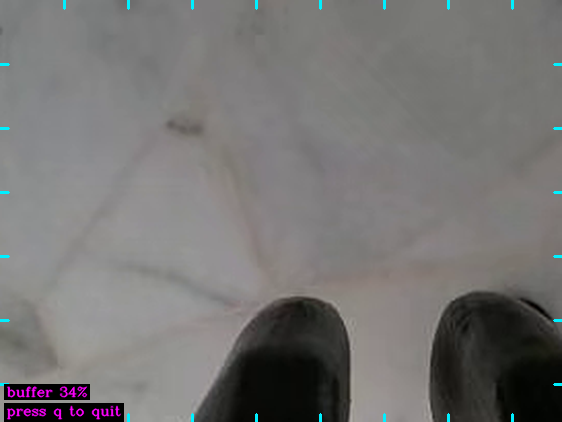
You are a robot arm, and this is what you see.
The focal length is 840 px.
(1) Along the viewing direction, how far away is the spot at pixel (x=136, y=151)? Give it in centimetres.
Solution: About 74.4 centimeters.
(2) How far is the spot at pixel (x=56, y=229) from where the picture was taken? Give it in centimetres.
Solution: About 75.6 centimeters.
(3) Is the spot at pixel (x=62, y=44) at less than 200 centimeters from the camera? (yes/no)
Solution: Yes.
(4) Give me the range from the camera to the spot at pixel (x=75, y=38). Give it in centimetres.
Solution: About 77.1 centimeters.
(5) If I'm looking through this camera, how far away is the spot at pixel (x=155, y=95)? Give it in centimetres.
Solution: About 74.4 centimeters.
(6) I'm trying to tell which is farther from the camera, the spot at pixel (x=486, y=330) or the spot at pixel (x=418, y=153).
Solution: The spot at pixel (x=418, y=153).
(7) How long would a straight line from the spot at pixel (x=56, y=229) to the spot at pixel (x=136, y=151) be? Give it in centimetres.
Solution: About 10.2 centimeters.
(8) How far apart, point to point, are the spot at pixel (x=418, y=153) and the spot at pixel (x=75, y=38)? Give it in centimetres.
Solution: About 32.9 centimeters.
